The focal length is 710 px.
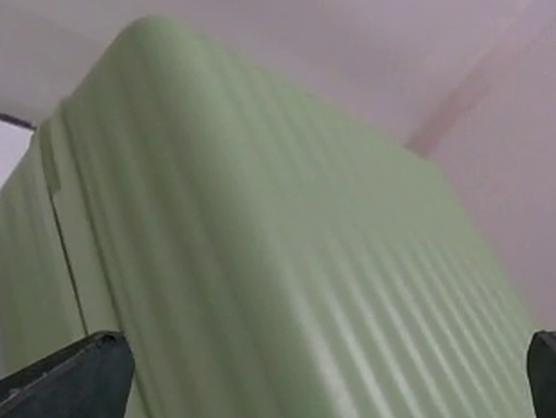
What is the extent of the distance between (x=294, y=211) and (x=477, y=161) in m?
0.627

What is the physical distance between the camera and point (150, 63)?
0.476m

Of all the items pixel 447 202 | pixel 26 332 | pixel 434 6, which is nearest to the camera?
pixel 26 332

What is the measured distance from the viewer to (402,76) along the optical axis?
959 mm

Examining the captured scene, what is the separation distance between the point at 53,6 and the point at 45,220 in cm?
29.3

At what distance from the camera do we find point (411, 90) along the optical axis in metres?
0.988

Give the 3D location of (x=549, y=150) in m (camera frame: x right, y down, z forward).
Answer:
(0.365, -0.079, 0.922)

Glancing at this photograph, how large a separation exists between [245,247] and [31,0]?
1.395 ft

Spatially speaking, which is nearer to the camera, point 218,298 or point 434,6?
point 218,298

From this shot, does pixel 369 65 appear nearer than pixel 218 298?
No

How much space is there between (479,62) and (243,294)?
0.744 metres

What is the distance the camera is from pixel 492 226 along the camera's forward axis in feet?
3.153

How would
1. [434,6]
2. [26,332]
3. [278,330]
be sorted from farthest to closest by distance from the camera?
[434,6], [26,332], [278,330]

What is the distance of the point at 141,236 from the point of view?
16.87 inches

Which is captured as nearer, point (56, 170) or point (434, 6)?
point (56, 170)

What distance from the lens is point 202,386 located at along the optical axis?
365 mm

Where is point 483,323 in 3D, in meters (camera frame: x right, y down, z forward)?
(0.163, 0.090, 0.541)

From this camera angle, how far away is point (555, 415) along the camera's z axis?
12.3 centimetres

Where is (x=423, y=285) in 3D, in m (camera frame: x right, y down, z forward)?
(0.107, 0.056, 0.508)

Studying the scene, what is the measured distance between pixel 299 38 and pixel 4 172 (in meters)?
0.364

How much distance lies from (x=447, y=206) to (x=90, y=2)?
39.8 centimetres

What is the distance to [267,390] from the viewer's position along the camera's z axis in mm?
344

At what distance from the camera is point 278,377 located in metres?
0.345
